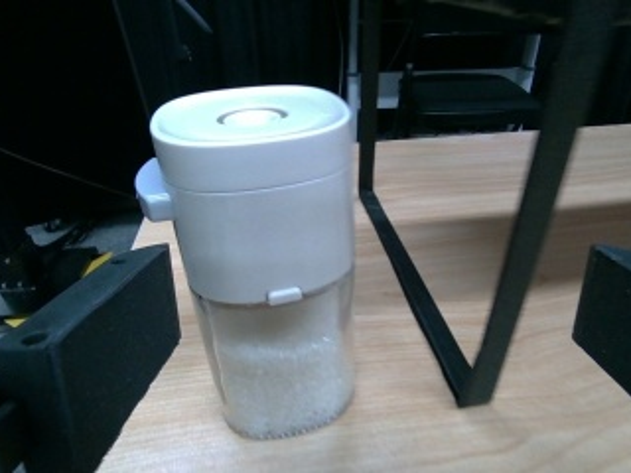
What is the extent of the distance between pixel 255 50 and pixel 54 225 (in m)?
0.95

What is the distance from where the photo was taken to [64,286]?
1169 mm

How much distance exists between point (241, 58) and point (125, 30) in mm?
792

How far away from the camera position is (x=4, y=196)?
1.10 metres

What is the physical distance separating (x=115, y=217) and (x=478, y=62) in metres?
1.35

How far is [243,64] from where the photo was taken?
1672mm

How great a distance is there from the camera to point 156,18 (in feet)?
3.35

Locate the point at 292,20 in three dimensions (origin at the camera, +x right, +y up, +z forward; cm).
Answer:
(-8.5, 81.3, 161.0)

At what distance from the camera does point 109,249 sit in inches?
51.20

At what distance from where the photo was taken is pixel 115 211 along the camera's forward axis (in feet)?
4.60

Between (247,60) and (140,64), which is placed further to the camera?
(247,60)

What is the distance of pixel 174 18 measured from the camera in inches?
43.00

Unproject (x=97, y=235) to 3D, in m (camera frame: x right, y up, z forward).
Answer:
(-0.679, 0.003, 1.356)

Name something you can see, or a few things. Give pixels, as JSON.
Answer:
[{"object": "jar", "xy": [253, 261]}]

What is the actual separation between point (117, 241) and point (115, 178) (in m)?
0.24

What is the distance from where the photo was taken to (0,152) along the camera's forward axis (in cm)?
112.1

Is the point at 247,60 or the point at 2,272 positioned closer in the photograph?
the point at 2,272
